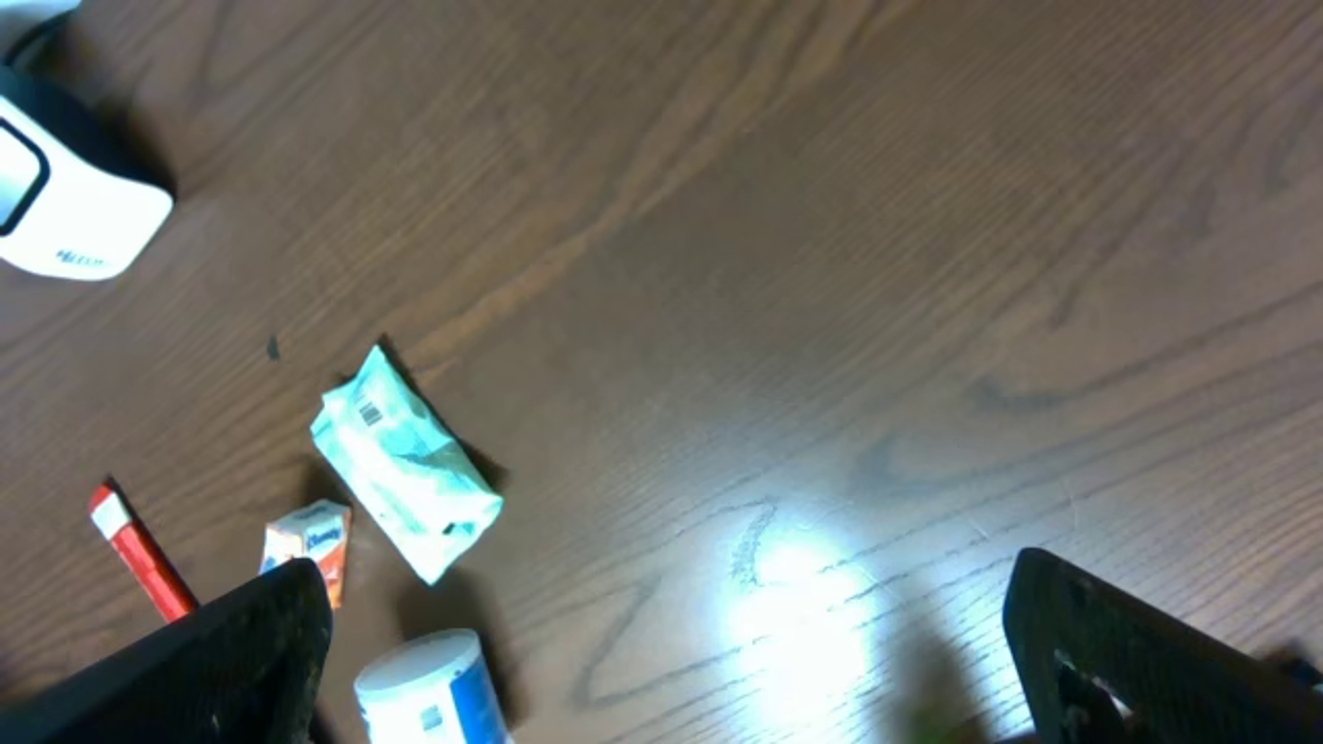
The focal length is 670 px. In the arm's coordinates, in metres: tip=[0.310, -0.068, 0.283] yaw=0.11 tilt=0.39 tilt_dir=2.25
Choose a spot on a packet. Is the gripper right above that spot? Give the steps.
Packet: at (402, 463)
Going straight down, the gripper lands at: (771, 380)
Error right in the picture ~ -0.220 m
Error up in the picture ~ -0.055 m
Picture right, in the arm's axes = (cos(yaw), sin(yaw)) = (cos(0.11), sin(0.11)) = (0.994, 0.110)
Picture up, in the arm's axes = (-sin(yaw), cos(yaw)) = (-0.110, 0.994)
Move = error right * picture right + error up * picture up = -0.220 * (0.994, 0.110) + (-0.055) * (-0.110, 0.994) = (-0.213, -0.079) m
New position = tip + move = (0.310, -0.068) + (-0.213, -0.079) = (0.097, -0.147) m
Length of the move = sqrt((-0.213)**2 + (-0.079)**2) = 0.227 m
Lined up (within 0.02 m)? 0.227 >= 0.02, so no
